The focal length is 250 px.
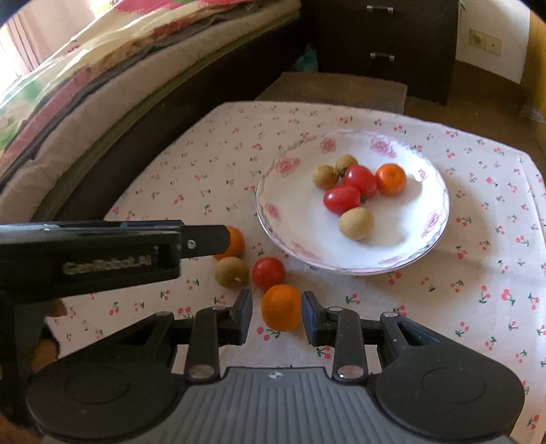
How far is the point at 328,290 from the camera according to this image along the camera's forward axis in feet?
0.679

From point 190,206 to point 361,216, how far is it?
0.195 metres

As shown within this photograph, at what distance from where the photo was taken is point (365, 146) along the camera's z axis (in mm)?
269

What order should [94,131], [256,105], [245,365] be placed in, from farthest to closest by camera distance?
[256,105]
[94,131]
[245,365]

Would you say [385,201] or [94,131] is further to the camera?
[94,131]

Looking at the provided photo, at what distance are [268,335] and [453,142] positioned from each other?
0.336m

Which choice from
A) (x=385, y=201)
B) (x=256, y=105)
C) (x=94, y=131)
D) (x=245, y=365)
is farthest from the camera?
(x=256, y=105)

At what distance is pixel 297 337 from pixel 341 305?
4.4 cm

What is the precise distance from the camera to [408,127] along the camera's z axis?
0.987 feet

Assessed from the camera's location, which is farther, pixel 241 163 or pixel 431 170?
pixel 241 163

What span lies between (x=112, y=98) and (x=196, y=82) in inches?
7.41

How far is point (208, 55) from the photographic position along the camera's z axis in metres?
0.428

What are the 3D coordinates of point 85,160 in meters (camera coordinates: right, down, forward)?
(-0.290, -0.118, 0.294)

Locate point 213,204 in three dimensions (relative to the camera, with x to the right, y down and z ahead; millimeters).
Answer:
(-73, -38, 287)

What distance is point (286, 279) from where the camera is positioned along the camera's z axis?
22.0 centimetres

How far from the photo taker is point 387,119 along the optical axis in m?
0.316

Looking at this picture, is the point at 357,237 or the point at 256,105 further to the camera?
the point at 256,105

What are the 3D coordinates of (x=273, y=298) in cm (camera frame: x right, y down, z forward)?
(-0.2, 4.4, 18.1)

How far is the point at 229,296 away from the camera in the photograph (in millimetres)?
221

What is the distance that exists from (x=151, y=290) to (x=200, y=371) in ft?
0.699

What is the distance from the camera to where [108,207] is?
333mm

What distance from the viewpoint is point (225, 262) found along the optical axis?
8.35 inches

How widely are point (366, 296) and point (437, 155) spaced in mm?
215
